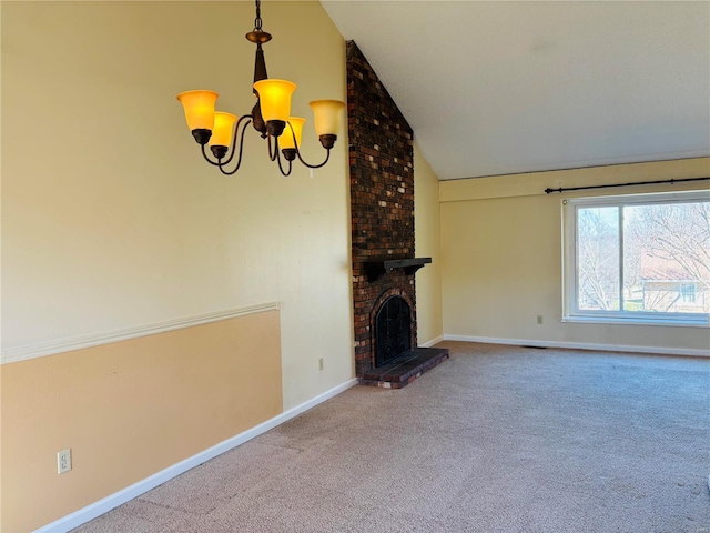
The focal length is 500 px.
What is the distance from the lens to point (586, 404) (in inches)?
158

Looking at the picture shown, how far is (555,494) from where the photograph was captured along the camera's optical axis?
8.55 feet

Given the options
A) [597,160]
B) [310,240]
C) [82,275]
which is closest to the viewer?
[82,275]

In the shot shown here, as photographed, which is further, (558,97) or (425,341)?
(425,341)

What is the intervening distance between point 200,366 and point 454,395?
2235 mm

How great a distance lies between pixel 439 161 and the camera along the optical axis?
20.8 feet

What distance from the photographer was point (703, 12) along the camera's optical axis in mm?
3660

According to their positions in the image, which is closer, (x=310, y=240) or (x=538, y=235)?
(x=310, y=240)

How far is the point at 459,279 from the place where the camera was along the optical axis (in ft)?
22.3

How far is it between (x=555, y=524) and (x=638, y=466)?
36.2 inches

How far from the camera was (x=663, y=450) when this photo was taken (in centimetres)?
313

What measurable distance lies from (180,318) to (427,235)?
4.02 m

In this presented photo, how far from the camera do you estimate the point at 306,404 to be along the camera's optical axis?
13.4 feet

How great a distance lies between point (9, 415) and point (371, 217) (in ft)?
11.2

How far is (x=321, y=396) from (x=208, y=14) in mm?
2979

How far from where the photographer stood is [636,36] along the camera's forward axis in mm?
3939

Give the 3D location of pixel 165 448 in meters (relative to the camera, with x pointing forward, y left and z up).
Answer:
(2.91, 1.10, -1.05)

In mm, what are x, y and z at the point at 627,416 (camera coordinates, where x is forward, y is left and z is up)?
(3723, -2020, -1115)

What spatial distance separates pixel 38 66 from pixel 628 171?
564cm

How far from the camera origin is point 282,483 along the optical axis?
2832 mm

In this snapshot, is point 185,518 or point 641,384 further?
point 641,384

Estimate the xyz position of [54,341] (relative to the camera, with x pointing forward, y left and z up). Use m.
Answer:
(2.36, 1.41, -0.35)

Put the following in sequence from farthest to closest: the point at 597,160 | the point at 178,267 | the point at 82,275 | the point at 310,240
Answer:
the point at 597,160, the point at 310,240, the point at 178,267, the point at 82,275
